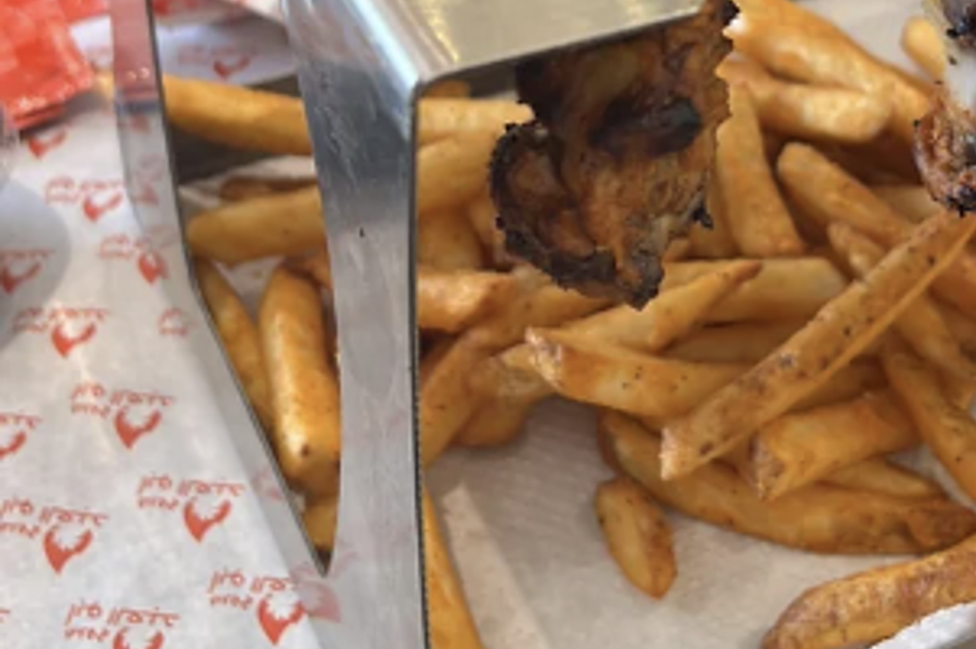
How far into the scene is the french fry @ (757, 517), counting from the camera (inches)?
17.4 inches
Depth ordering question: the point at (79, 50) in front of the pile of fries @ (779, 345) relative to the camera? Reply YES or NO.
NO
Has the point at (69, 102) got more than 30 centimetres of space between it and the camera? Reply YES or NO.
YES
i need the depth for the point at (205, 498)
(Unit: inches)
18.2 inches
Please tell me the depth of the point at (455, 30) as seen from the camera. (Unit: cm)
31.7 centimetres
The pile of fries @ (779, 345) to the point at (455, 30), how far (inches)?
6.4 inches
